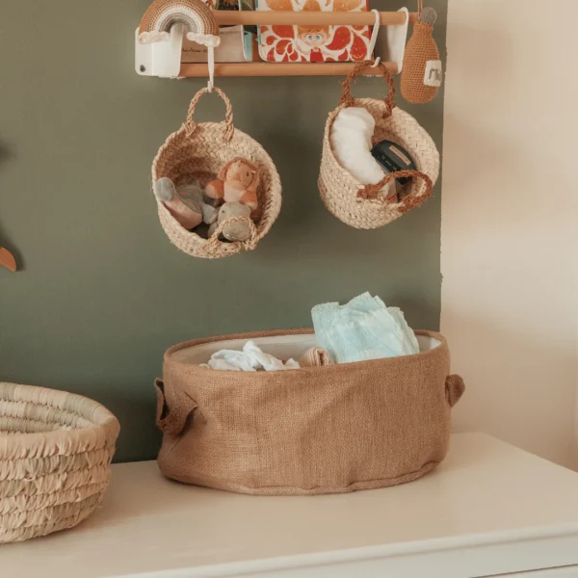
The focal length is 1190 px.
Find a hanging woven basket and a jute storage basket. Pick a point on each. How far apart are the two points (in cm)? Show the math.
Hanging woven basket: pixel (206, 167), depth ≈ 167.5 cm
Jute storage basket: pixel (303, 419), depth ≈ 148.7 cm
Gap across the image ≈ 36.2 cm
Depth gap = 167.5 - 148.7 = 18.8 cm
Total distance = √(gap across the image² + depth gap²) = √(36.2² + 18.8²) = 40.8 cm
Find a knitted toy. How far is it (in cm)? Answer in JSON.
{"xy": [421, 62], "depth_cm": 165.1}
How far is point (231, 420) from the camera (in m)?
1.500
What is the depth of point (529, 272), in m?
1.841
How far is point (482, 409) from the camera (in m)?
1.854
